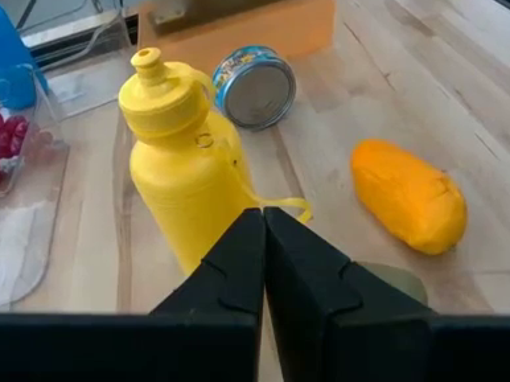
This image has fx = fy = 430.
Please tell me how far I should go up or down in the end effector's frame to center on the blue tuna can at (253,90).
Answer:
3.8 centimeters down.
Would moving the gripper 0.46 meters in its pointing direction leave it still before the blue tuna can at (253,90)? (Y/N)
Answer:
N.
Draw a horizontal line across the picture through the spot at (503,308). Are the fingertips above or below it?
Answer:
Above.
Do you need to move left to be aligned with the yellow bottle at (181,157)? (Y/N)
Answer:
Y.
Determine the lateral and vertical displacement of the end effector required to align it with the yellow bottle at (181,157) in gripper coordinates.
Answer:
3.5 centimeters left / 3.3 centimeters down.
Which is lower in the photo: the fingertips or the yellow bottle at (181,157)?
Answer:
The fingertips.
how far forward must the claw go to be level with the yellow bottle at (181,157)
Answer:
About 13.1 centimeters.
